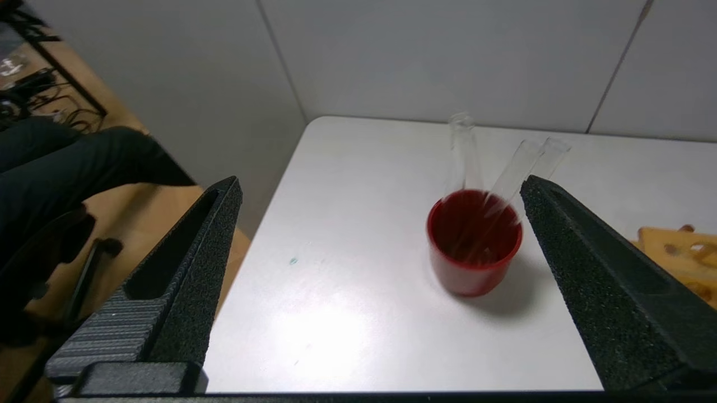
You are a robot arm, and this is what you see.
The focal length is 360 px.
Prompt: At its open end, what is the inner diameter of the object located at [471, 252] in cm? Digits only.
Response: 7.5

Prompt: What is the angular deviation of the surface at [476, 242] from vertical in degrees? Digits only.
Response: 27

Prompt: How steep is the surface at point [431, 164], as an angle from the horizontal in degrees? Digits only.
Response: 0

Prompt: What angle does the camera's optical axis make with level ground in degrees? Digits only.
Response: 55

